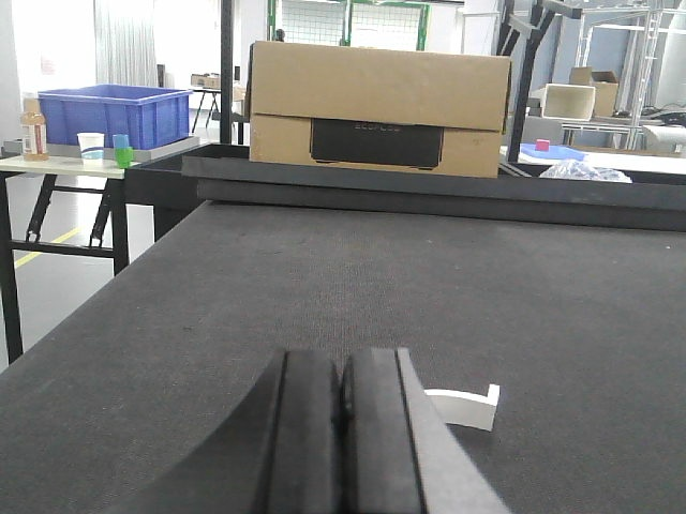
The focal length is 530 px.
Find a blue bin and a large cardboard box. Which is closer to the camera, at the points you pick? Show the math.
Blue bin: at (113, 114), depth: about 151.8 cm
Large cardboard box: at (377, 107), depth: about 95.3 cm
Depths: 95.3 < 151.8
Answer: large cardboard box
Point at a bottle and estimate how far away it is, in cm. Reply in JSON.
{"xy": [34, 129], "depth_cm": 142.6}
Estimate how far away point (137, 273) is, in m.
0.637
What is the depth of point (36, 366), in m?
0.431
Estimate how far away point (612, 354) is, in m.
0.501
